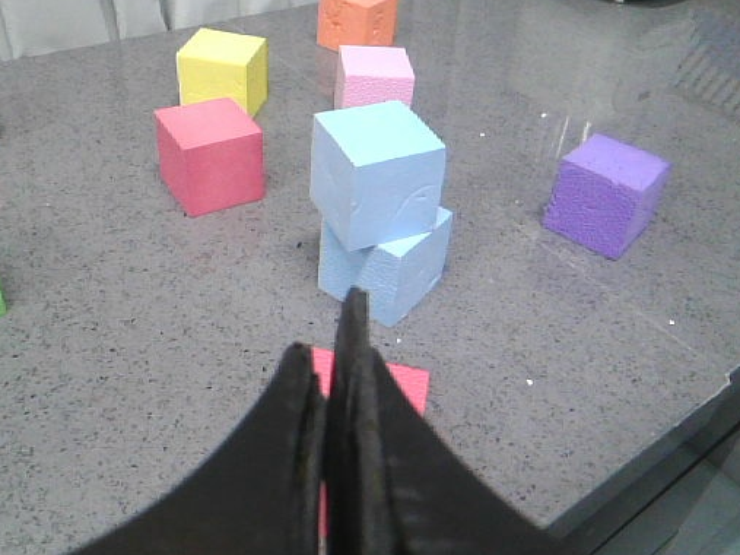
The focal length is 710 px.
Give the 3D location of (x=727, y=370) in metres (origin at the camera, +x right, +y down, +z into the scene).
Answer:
(0.219, 0.056, 0.456)

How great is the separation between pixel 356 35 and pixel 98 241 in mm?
381

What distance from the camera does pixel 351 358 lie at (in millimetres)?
114

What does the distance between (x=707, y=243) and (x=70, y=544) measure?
474 millimetres

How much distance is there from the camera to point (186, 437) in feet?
1.247

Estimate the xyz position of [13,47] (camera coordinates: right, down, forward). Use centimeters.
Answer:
(-34.8, -22.5, 67.9)

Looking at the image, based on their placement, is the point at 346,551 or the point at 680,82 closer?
the point at 346,551

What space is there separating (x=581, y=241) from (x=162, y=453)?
13.08 inches

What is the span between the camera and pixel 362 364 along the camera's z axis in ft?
0.355

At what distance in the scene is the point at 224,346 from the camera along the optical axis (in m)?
0.430

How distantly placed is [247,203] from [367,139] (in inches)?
6.75

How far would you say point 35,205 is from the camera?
0.515m

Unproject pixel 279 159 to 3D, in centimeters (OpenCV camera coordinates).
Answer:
(-7.6, -9.8, 59.2)

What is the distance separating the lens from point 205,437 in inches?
15.01

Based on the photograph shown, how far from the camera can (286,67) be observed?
2.378 ft

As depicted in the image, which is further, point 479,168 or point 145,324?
point 479,168

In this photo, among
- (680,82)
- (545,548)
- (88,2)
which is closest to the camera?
(545,548)

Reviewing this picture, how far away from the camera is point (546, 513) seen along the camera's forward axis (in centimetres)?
36.9

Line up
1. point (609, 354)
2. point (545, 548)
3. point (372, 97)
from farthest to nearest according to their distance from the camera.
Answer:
1. point (372, 97)
2. point (609, 354)
3. point (545, 548)

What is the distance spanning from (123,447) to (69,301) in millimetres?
120

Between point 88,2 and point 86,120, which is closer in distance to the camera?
point 86,120

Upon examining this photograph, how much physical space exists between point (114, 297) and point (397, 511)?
1.359ft

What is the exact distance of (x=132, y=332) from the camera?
431mm
